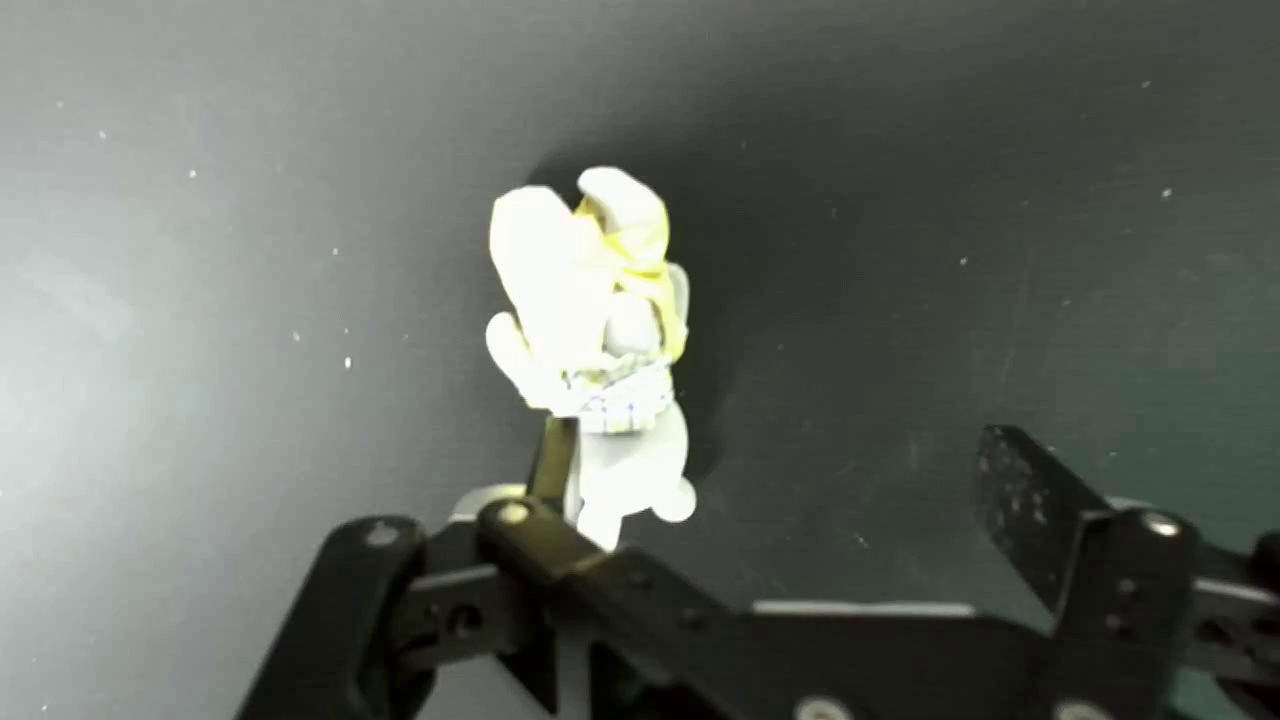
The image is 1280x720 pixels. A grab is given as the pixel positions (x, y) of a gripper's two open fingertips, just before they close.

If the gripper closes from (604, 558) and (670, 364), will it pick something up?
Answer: No

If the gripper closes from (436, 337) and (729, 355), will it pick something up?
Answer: Yes

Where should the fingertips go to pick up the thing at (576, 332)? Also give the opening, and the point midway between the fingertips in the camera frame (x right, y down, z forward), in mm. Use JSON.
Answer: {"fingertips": [[454, 368], [727, 348]], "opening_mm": 68, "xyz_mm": [-12, -1, 181]}

